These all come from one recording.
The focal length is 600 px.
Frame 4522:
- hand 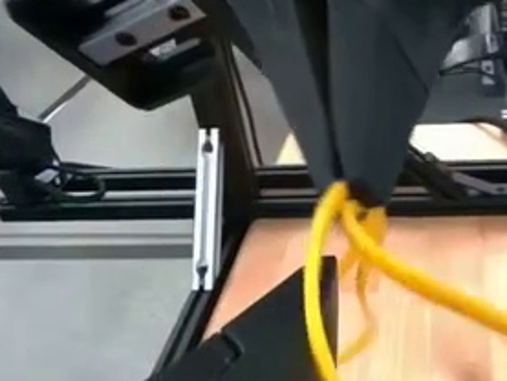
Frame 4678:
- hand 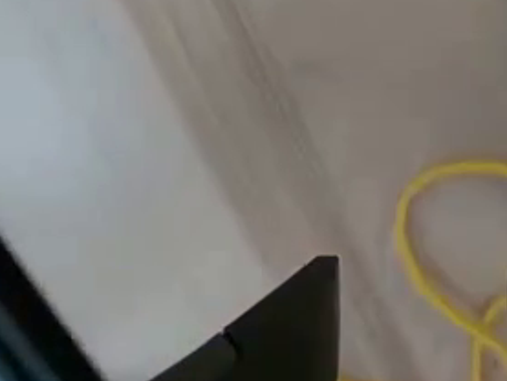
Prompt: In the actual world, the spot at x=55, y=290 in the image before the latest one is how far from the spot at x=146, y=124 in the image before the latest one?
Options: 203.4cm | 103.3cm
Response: 103.3cm

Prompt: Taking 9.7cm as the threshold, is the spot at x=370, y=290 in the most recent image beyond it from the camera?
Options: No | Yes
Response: Yes

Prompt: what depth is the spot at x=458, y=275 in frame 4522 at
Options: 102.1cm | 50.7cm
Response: 50.7cm

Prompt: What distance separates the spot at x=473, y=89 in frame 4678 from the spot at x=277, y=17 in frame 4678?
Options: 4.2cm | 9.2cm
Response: 4.2cm

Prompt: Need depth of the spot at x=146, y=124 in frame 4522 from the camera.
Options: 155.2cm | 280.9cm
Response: 280.9cm

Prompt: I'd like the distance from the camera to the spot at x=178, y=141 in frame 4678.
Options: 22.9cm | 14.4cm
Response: 14.4cm

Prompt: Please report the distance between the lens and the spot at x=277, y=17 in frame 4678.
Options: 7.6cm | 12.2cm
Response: 12.2cm

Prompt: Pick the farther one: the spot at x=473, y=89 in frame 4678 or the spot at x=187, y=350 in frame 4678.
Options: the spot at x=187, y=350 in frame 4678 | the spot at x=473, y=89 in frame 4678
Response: the spot at x=187, y=350 in frame 4678

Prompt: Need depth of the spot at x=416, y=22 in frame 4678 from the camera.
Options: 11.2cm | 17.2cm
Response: 11.2cm

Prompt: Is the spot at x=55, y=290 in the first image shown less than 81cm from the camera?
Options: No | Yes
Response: No

